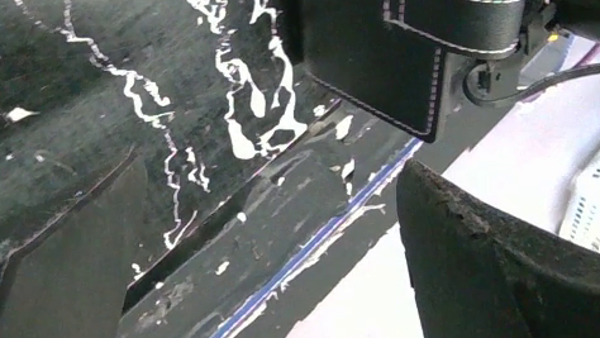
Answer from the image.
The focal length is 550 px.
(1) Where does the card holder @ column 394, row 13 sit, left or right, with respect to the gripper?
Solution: Right
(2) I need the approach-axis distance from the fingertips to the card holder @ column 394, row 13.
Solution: 5.0 cm
